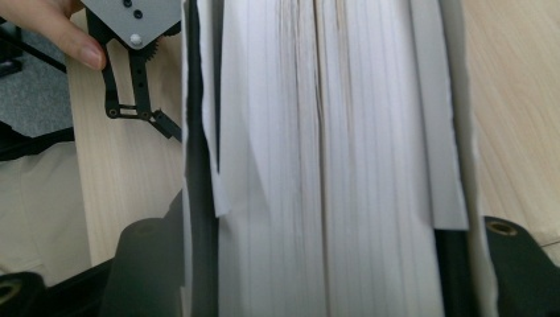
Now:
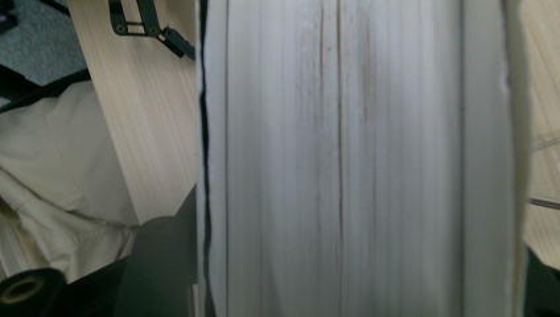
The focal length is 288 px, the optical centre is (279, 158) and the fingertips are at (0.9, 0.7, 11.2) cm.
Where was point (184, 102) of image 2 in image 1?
[164, 179]
